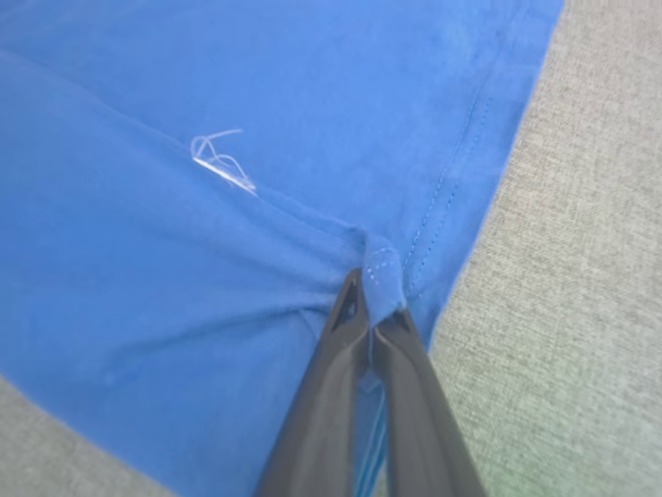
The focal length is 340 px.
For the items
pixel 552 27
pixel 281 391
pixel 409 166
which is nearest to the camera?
pixel 281 391

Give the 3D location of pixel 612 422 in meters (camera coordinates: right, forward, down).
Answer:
(0.076, 0.084, 0.047)

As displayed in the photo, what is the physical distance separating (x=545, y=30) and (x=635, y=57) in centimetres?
3.9

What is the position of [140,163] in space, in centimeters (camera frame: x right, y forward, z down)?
(-6.6, 12.2, -2.9)

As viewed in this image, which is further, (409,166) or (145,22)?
(145,22)

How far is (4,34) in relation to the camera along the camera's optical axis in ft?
0.51

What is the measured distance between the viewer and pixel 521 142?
0.378 feet

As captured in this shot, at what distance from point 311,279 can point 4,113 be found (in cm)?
14.0

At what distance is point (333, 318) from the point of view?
0.282ft

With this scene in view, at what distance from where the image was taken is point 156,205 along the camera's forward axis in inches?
4.56

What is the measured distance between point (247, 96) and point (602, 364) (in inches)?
5.73

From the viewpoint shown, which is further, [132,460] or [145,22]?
[145,22]

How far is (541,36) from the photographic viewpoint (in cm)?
13.5

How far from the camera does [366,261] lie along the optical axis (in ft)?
0.33

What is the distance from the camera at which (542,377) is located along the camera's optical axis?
0.09m

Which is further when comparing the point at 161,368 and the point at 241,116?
the point at 241,116

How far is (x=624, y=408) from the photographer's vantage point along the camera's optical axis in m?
0.09

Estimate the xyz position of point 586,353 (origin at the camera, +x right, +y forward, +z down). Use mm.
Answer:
(72, 90, 30)

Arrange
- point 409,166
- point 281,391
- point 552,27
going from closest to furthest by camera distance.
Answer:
point 281,391
point 409,166
point 552,27

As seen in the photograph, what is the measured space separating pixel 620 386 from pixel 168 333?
0.13 metres

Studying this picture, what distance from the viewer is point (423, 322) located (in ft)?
0.32

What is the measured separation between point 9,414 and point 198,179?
3.68 inches
